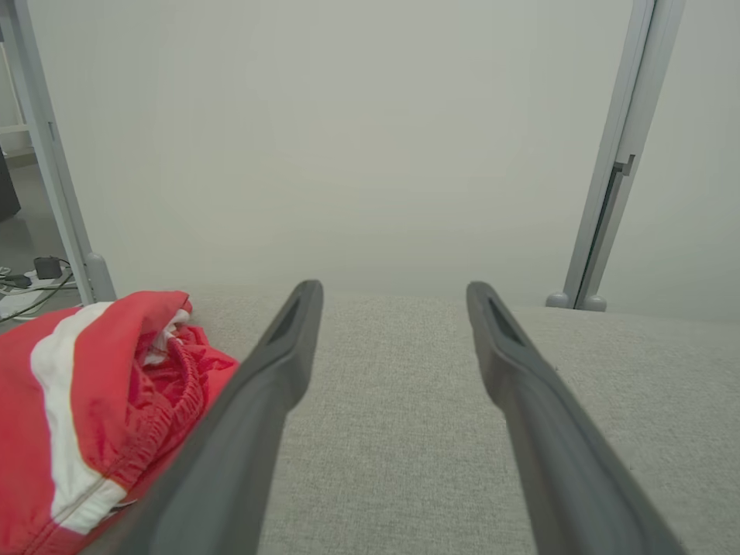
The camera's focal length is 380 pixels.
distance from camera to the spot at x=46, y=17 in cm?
The camera is 63.6cm from the spot at x=46, y=17.
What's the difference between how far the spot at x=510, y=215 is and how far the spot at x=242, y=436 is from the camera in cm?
57.2cm.
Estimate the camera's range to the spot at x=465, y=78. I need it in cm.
55.9cm, roughly.
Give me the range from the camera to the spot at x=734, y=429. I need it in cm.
24.3cm.
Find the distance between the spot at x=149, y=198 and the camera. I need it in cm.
Its depth is about 75.9cm.
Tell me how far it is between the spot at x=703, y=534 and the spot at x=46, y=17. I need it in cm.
Roughly 103.0cm in a straight line.
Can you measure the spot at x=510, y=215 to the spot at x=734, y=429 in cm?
Looks like 45.2cm.
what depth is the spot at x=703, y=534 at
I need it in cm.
That's 18.6cm.
